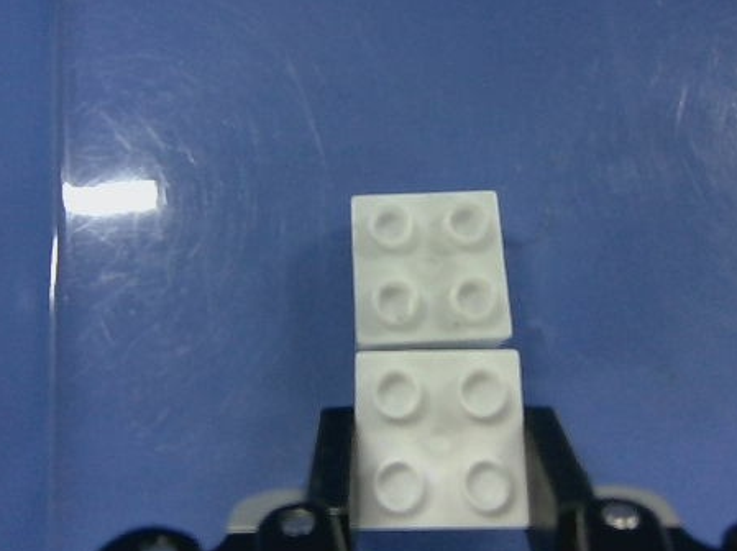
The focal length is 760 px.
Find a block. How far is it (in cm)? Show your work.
Location: (437, 410)
Opposite edges: (440, 351), (440, 527)
Apparent size = 527 - 351 = 176 px
True size ≈ 3.1 cm
Distance = focal length × true size / apparent size = 760 × 3.1 / 176 = 13.4 cm
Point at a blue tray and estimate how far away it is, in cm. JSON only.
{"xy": [204, 15], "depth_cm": 20.4}
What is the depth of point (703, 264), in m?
0.184
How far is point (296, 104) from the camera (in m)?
0.195
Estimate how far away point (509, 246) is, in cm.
18.4
